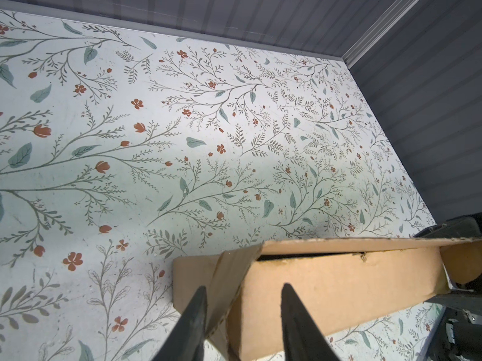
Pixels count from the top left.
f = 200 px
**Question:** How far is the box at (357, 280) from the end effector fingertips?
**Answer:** That's about 11.3 cm.

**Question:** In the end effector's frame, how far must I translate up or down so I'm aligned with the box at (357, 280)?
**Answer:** Go 4.9 cm down.

